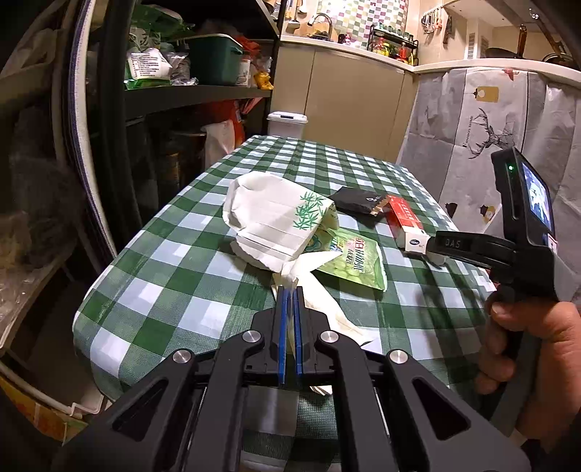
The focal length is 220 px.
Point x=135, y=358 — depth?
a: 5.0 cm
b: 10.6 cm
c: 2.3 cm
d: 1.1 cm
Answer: b: 10.6 cm
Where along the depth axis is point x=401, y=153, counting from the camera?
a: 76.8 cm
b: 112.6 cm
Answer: b: 112.6 cm
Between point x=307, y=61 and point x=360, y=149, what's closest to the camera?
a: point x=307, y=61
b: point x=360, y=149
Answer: a: point x=307, y=61
